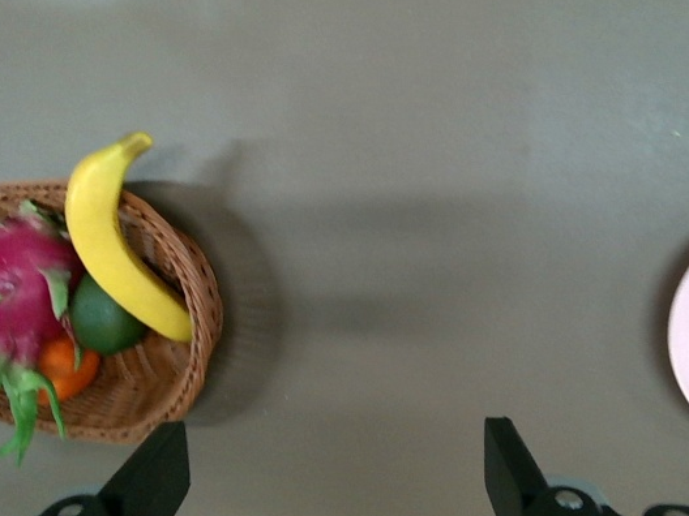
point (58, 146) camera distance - 523 mm.
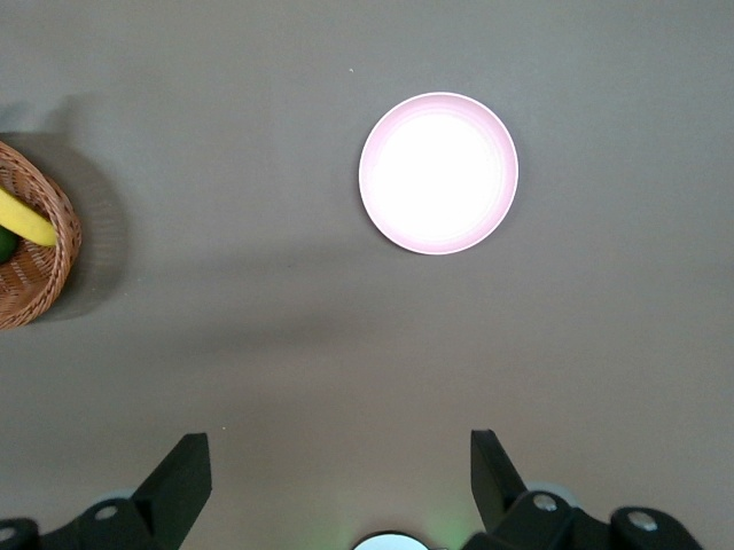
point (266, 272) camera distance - 595 mm.
